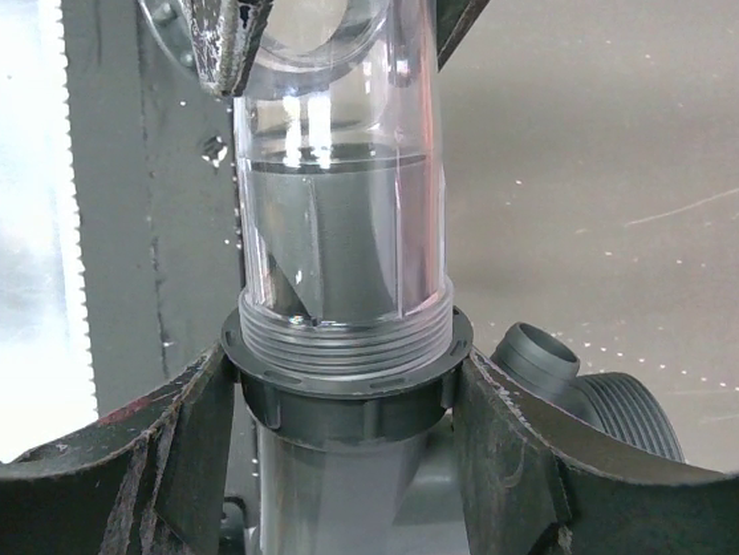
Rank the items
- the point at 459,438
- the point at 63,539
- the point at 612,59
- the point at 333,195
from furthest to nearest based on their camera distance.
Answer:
the point at 612,59
the point at 459,438
the point at 333,195
the point at 63,539

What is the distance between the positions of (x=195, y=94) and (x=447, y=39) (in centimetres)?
27.9

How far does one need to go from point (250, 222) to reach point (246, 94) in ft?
0.091

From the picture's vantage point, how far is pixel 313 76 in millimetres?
106

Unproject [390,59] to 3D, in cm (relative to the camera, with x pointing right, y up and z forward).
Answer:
(0.4, 4.5, 10.8)

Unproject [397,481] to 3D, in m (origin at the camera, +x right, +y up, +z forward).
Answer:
(0.007, -0.053, 0.135)

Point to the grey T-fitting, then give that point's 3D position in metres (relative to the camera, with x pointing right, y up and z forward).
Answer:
[337, 533], at (-0.008, -0.068, 0.136)

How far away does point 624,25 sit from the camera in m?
0.348

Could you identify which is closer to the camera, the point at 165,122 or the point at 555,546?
the point at 555,546

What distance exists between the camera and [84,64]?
356mm

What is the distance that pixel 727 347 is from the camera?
0.358 metres

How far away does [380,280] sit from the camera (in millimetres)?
116

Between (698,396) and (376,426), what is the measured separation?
33.5cm

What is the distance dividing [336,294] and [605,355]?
0.999 ft

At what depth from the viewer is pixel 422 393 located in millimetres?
124

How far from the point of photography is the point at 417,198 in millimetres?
117

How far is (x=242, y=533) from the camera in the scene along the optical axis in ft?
1.228

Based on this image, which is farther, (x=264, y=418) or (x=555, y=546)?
(x=264, y=418)
